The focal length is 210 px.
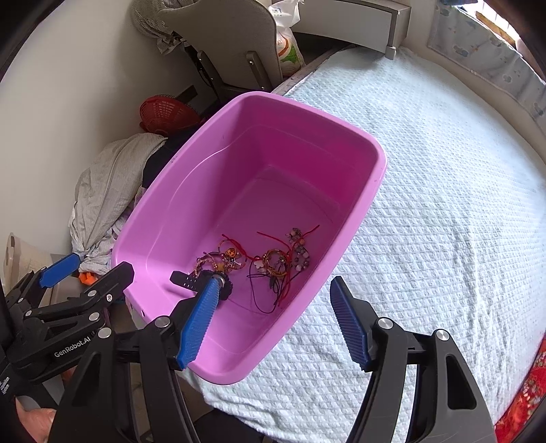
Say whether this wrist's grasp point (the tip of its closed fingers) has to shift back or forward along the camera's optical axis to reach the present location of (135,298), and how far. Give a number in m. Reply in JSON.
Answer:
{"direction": "forward", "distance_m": 0.087}

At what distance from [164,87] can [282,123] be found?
41.39 inches

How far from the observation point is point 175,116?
742 millimetres

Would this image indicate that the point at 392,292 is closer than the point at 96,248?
Yes

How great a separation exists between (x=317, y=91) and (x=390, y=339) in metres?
0.618

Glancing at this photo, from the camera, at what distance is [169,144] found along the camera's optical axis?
2.225ft

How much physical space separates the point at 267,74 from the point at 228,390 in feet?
2.982

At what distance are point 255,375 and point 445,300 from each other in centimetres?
42.1

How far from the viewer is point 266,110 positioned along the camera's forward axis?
11.65 inches

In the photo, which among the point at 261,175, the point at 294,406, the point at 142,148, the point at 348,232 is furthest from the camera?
the point at 142,148

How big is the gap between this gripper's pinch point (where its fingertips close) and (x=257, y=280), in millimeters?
264

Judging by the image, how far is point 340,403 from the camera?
29.4cm

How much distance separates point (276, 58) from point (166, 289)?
69.7 centimetres

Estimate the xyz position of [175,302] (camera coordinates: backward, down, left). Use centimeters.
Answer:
(-28.2, 10.7, 15.1)

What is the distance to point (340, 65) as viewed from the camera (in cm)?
52.6

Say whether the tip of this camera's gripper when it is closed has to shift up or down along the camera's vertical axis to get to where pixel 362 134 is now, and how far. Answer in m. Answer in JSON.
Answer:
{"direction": "up", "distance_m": 0.163}

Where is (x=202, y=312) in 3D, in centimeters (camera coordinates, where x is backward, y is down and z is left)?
(-9.7, 4.1, 3.7)

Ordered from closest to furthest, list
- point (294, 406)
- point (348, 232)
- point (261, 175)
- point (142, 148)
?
point (348, 232) → point (294, 406) → point (261, 175) → point (142, 148)

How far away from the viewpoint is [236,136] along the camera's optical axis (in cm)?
32.9

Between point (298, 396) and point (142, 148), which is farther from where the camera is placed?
point (142, 148)

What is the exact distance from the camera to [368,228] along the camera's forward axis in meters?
0.385

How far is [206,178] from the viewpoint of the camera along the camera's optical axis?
334 millimetres

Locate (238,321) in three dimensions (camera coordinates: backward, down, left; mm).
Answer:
(-369, 170, 68)

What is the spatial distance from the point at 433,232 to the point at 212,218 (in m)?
0.474

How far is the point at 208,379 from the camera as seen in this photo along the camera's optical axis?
179 millimetres

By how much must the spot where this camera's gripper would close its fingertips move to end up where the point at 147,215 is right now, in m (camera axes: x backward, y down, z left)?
(-0.137, -0.062, 0.185)

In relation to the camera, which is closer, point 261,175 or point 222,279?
point 222,279
